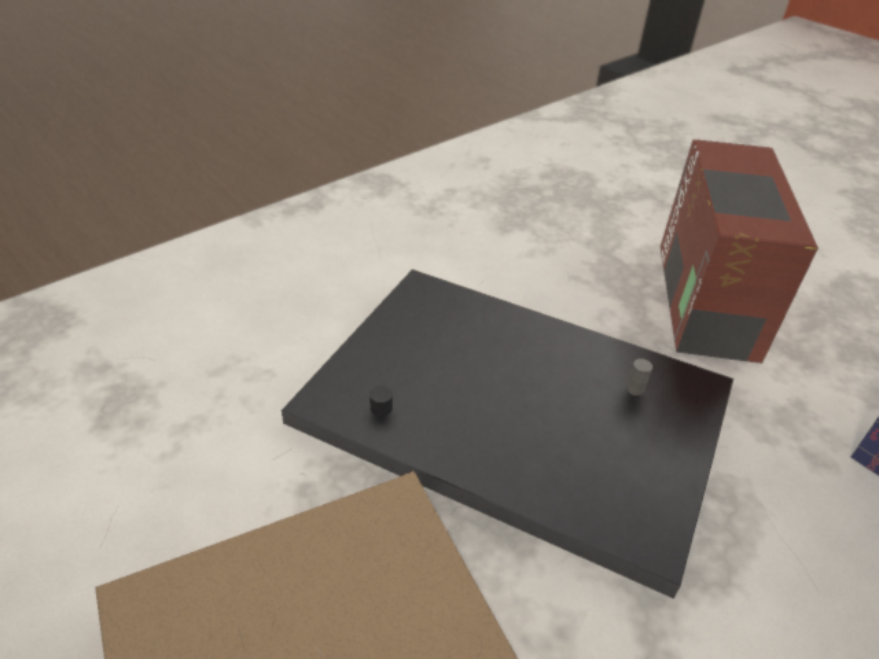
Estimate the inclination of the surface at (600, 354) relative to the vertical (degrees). Approximately 90 deg.
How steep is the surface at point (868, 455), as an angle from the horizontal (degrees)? Approximately 90 deg.
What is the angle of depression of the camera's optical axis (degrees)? Approximately 41 deg.
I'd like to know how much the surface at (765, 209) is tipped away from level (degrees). Approximately 0 deg.
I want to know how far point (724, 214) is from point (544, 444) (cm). Approximately 14 centimetres.
